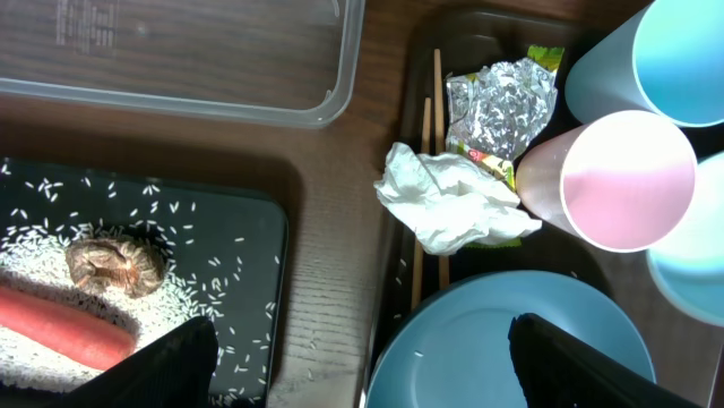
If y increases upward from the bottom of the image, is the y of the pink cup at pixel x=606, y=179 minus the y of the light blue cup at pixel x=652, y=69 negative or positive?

negative

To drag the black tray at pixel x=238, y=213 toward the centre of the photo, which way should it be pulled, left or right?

right

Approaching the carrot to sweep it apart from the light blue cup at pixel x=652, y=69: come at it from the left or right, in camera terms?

right

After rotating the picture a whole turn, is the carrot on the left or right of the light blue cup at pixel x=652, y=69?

left

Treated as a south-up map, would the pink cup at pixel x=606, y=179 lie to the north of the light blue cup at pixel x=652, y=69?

yes

